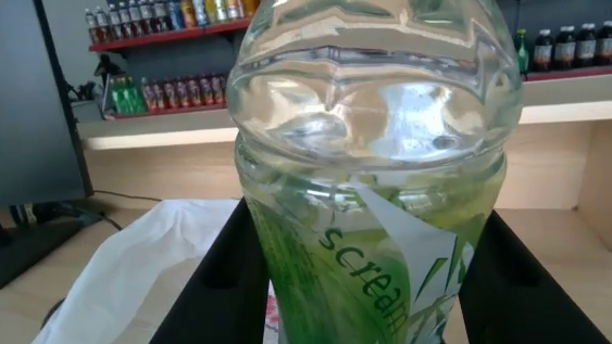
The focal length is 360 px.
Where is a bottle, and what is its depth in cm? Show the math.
Position in the image: (544, 42)
Opposite edges: (541, 70), (546, 29)
Span in pixels = sqrt((546 - 541)^2 + (70 - 29)^2) = 41 px
Physical span: about 18.3 cm
Depth = focal length * physical span / span in pixels = 360 * 18.3 / 41 = 160.7 cm
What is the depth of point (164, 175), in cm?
64.8
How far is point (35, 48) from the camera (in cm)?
46.9
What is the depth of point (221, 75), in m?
1.88
